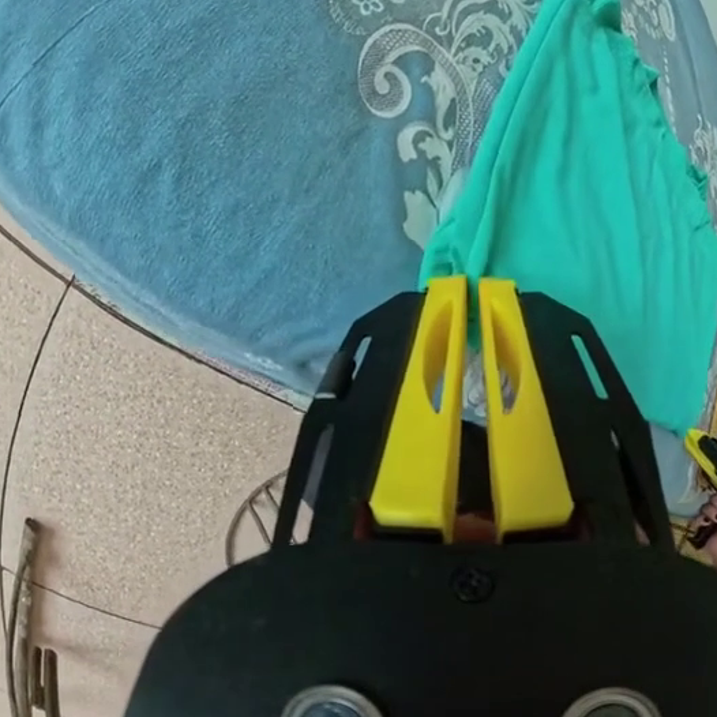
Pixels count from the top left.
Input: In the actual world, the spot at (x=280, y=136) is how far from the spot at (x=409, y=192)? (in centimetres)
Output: That's roughly 12.1 cm.
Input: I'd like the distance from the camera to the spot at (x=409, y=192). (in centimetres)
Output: Approximately 31.2 cm.
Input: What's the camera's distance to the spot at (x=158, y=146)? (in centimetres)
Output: Roughly 22.4 cm.
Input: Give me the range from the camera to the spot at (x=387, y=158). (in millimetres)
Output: Around 297 mm.
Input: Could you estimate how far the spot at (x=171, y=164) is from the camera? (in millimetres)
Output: The spot at (x=171, y=164) sits about 231 mm away.
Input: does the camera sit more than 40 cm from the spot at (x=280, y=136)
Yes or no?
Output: No
